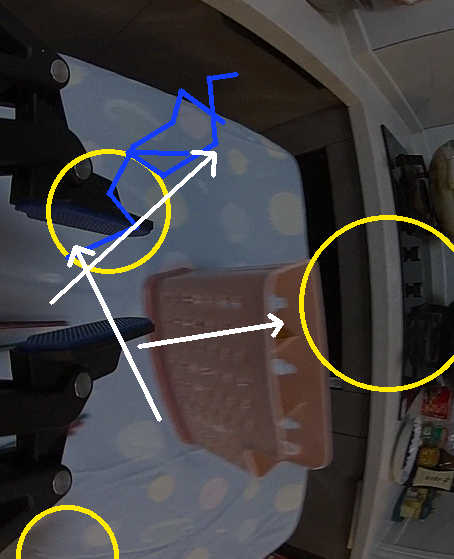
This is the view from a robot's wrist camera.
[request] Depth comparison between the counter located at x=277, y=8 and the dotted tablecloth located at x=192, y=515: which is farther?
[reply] the counter
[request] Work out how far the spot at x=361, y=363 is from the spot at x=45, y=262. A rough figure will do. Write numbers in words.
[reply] sixty-seven centimetres
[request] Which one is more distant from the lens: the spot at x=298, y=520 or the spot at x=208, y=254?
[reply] the spot at x=298, y=520
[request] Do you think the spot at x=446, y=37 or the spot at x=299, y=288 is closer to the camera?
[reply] the spot at x=299, y=288
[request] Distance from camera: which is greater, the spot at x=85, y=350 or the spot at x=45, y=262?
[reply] the spot at x=45, y=262
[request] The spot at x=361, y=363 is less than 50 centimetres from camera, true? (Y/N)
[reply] N
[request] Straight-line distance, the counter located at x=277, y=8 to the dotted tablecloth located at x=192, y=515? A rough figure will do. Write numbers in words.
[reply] seventy-four centimetres
